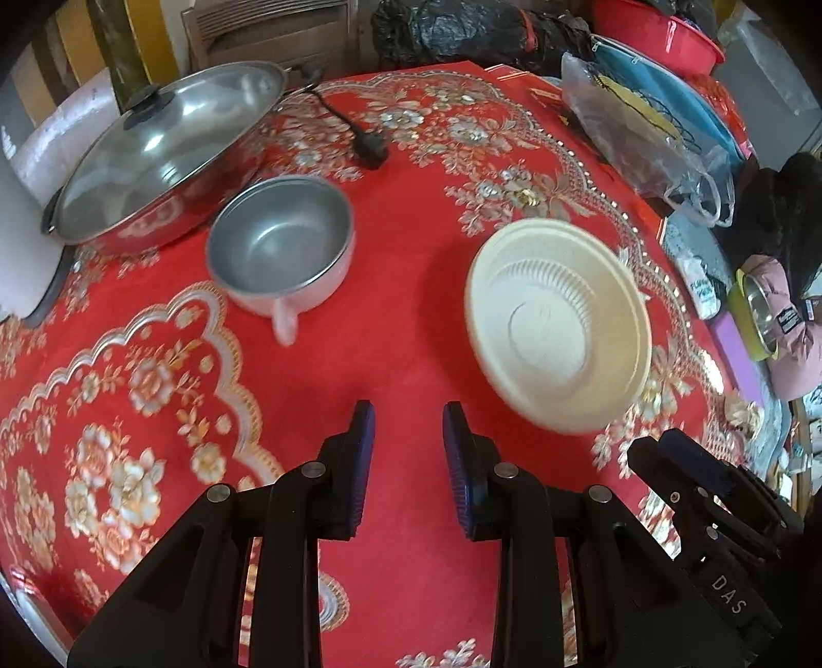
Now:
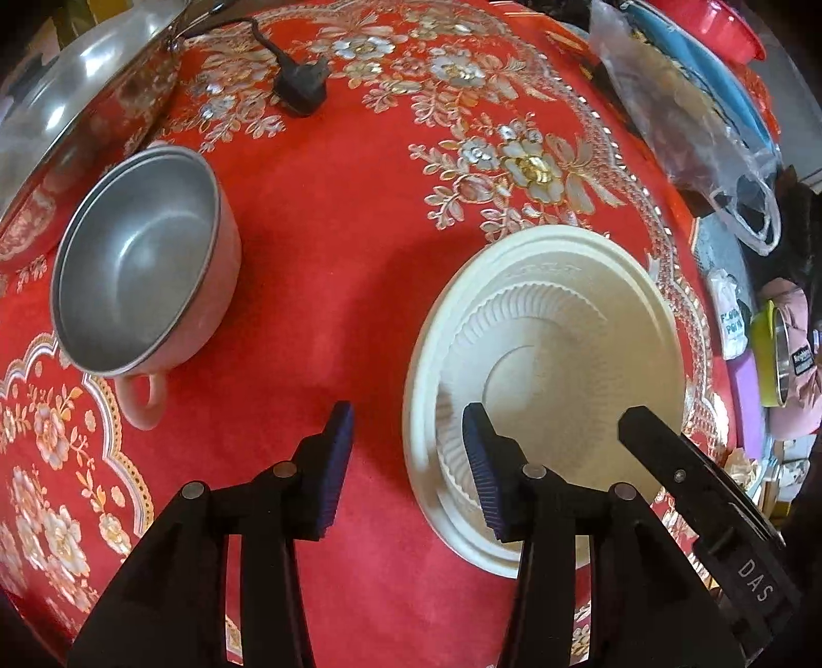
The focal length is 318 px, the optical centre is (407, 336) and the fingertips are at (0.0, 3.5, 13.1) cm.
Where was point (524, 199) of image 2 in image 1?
[521, 216]
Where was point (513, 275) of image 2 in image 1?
[516, 252]
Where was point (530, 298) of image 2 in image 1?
[531, 270]
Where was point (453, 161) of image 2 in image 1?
[474, 195]
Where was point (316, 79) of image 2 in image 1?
[381, 144]
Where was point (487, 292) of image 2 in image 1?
[499, 265]
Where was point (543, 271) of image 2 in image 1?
[537, 250]
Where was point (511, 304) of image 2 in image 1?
[518, 275]
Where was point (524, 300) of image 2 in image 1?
[527, 272]
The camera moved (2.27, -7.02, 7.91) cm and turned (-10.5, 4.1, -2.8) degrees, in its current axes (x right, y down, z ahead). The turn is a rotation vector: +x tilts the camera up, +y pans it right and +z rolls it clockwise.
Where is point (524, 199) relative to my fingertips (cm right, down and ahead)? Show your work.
Match in image 1: (521, 216)
Lens distortion: large, but it has little effect on this depth
With the camera's turn undone = (521, 216) rotated by (10.5, -4.1, 2.8) degrees = (512, 154)
Disparity in y = 154 - 199 = -45 px
Pixels from centre = 154 - 336 = -182 px
Depth = (focal length * move down - pixels from centre * move ahead) / disparity = (318 * (-7.02) - (-182) * 7.91) / (-45) = (-2232.36 - (-1439.62)) / (-45) = -792.74 / (-45) = 17.6 cm
Right of the camera: about 7.3 cm
Down from the camera: about -8.6 cm
Offset = (right, down, depth) - fingertips = (7.3, -8.6, 17.6) - (0.0, 3.5, 13.1) = (7.3, -12.1, 4.5) cm
Would closing now pinch that exact spot? no
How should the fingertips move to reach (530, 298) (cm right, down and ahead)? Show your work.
Match in image 1: (531, 270)
Lens distortion: small
With the camera's turn undone = (531, 270) rotated by (10.5, -4.1, 2.8) degrees = (516, 215)
Disparity in y = 215 - 298 = -83 px
Pixels from centre = 215 - 336 = -121 px
Depth = (focal length * move down - pixels from centre * move ahead) / disparity = (318 * (-7.02) - (-121) * 7.91) / (-83) = (-2232.36 - (-957.11)) / (-83) = -1275.25 / (-83) = 15.4 cm
Right of the camera: about 6.3 cm
Down from the camera: about -1.9 cm
Offset = (right, down, depth) - fingertips = (6.3, -1.9, 15.4) - (0.0, 3.5, 13.1) = (6.3, -5.4, 2.3) cm
Would closing now pinch that exact spot? no
